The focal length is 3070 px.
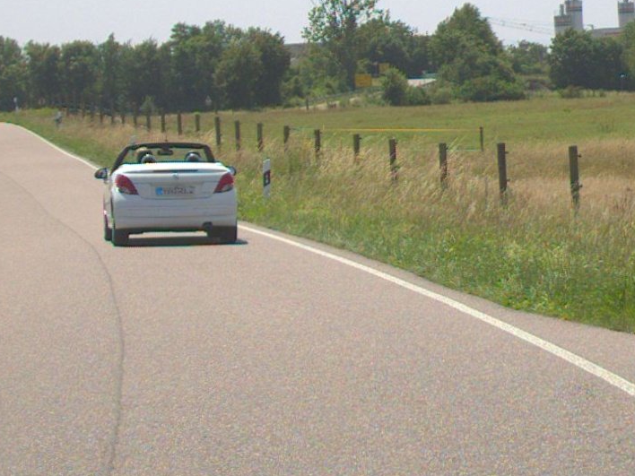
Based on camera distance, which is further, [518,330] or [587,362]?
[518,330]

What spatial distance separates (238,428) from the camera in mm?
15898

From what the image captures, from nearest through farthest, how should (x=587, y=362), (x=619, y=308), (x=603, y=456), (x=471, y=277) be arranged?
(x=603, y=456) → (x=587, y=362) → (x=619, y=308) → (x=471, y=277)

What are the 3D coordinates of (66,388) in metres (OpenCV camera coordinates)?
(-1.55, 0.92, 19.15)

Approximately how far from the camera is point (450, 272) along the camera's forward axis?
3148 centimetres

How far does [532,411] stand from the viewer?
16668mm

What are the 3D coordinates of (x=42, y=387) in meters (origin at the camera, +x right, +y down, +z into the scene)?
(-1.72, 0.93, 19.48)

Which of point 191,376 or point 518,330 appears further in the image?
point 518,330

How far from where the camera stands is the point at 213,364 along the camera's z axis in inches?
796

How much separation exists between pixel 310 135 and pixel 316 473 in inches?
2271

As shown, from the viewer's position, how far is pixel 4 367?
21.4 m

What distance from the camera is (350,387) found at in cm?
1835

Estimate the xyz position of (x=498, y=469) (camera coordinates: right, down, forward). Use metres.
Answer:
(0.81, 1.03, 13.73)

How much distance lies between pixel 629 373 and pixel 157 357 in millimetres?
3826

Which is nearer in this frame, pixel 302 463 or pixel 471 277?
pixel 302 463

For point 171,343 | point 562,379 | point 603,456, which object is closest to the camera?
point 603,456

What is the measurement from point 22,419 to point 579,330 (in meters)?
6.74

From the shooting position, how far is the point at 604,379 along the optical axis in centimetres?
1853

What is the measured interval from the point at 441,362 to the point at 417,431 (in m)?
4.36

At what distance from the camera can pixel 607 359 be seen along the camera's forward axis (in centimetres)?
2015

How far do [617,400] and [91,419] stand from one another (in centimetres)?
292

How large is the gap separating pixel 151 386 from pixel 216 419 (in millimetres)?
2244

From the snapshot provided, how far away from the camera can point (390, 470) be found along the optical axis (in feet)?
45.2
